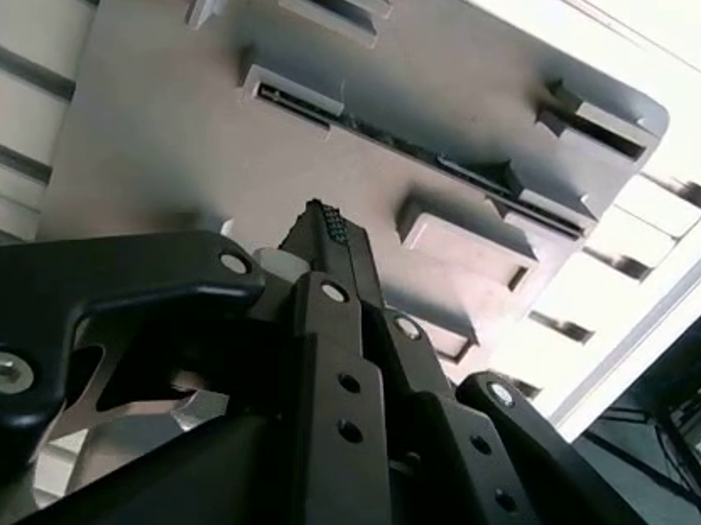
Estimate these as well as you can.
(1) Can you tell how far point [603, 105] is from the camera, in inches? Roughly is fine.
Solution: 11 inches
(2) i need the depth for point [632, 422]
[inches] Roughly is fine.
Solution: 54 inches
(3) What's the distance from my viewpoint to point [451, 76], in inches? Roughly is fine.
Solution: 10 inches
